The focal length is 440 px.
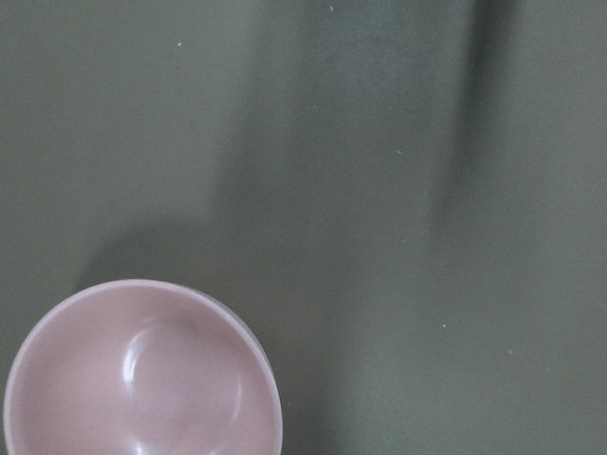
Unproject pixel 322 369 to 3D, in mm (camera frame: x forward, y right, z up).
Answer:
(255, 11, -83)

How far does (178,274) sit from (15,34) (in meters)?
0.176

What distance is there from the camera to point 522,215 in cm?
24.7

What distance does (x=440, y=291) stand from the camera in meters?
0.250

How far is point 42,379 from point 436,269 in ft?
0.703

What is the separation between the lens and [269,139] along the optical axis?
25.5 cm

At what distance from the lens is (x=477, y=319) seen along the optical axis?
249 mm

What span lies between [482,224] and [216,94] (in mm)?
170

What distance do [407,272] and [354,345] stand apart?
0.052 meters

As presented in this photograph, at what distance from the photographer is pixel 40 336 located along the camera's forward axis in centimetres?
20.8

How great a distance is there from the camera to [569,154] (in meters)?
0.244

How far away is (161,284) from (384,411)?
146 millimetres

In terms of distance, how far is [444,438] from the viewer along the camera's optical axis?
0.251 m

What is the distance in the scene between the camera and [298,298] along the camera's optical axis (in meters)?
0.256

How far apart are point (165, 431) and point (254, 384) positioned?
62 millimetres

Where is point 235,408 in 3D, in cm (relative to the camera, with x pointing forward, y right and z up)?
(24.9, -3.9, -10.3)

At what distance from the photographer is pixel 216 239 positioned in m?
0.258

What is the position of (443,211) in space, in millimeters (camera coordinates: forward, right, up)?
(249, 79, 8)
